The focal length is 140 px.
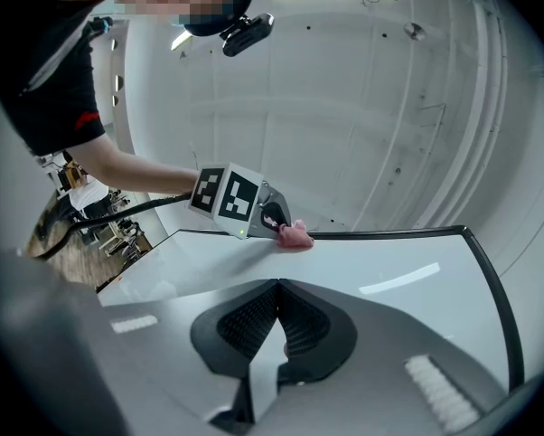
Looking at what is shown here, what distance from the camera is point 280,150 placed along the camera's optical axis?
2257 millimetres

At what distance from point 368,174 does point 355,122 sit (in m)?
0.759

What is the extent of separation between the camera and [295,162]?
2233 millimetres

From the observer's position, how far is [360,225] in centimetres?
204.5

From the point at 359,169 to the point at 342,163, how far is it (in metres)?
0.275

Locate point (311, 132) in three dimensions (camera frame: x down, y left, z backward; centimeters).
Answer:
(-131.1, -59.5, -184.2)

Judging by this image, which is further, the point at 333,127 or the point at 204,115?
the point at 204,115

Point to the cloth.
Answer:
(295, 237)

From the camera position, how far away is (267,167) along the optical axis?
8.379 feet

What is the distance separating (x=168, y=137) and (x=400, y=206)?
16.663 ft

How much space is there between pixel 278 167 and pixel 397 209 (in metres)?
1.978

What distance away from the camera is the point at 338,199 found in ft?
6.993

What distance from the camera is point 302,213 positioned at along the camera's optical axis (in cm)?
265.2

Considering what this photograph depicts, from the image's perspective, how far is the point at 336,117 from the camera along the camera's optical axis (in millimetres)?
1539

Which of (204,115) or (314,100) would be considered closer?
(314,100)

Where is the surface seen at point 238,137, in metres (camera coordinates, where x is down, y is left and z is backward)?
(-1.642, 0.708, -2.544)

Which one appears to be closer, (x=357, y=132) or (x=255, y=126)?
(x=357, y=132)

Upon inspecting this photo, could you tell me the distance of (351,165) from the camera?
1772 mm
